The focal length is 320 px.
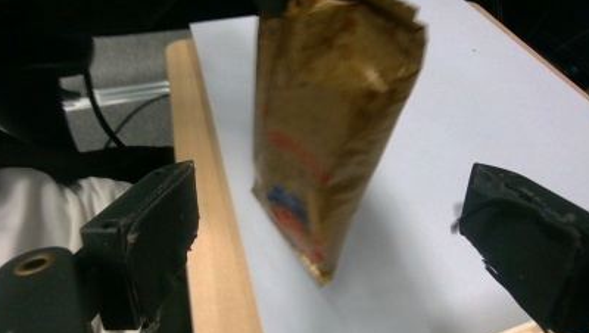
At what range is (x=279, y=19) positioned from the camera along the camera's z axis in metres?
0.126

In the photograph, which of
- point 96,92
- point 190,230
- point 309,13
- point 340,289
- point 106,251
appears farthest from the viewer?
point 96,92

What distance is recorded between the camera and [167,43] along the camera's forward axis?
154.7cm

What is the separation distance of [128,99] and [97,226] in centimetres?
146.5

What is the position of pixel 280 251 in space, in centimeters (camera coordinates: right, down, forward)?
(-1.3, 8.0, 30.3)

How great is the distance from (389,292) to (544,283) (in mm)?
235

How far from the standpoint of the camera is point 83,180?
0.389m

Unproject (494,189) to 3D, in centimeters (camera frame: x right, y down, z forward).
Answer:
(5.0, 0.6, 7.9)

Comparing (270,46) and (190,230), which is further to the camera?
(270,46)

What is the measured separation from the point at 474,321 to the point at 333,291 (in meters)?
0.121

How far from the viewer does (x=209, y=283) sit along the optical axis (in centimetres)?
30.2

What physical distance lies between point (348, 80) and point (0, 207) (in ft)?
1.219

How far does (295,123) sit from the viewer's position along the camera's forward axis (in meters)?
0.144

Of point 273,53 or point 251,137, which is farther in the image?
point 251,137

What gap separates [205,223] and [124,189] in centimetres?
13.1

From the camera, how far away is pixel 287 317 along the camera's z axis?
10.60 inches

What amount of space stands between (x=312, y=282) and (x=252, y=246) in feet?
0.214

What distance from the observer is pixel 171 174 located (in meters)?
0.080

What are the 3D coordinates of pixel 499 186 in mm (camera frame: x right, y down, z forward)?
(50, 5, 77)

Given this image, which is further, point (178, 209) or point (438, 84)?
point (438, 84)

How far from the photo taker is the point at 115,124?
1.266 metres

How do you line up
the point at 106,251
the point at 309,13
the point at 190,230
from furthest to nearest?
the point at 309,13
the point at 190,230
the point at 106,251

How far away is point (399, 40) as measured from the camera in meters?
0.097
